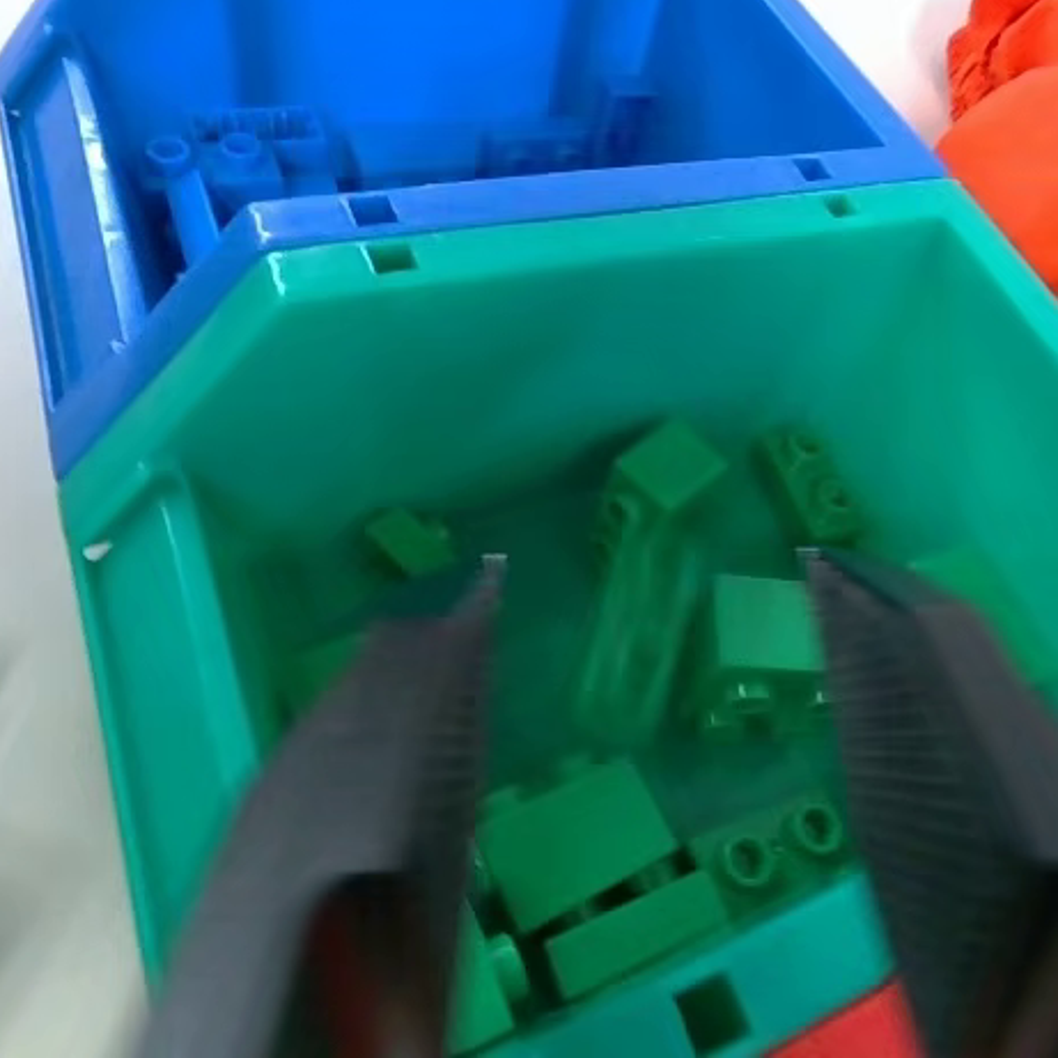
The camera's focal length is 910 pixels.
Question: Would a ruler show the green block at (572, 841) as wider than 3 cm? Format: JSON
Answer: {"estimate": false}

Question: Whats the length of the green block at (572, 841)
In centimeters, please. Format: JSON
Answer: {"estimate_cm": 3.1}

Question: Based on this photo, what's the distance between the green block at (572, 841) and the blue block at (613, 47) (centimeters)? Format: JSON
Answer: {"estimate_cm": 20.7}

